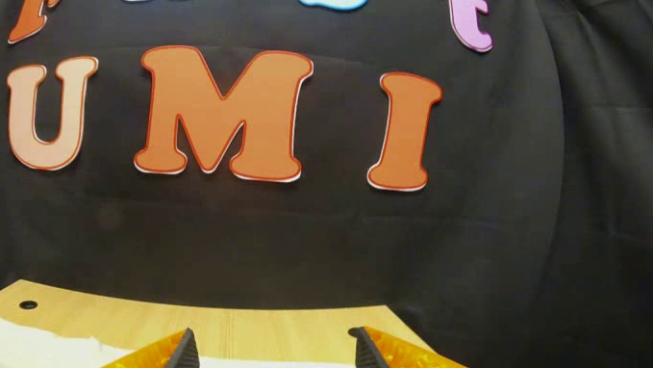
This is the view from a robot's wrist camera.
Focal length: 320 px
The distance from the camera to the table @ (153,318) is 574 mm.
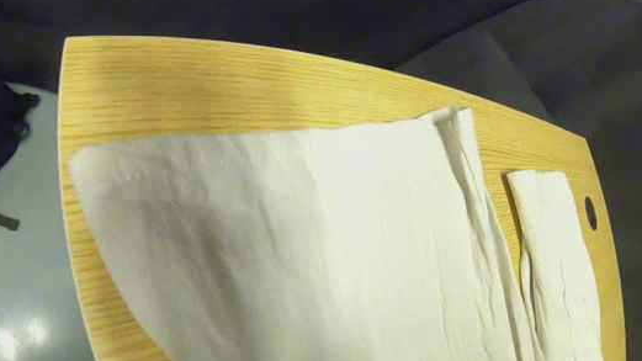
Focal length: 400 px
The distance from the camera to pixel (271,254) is 165 mm.
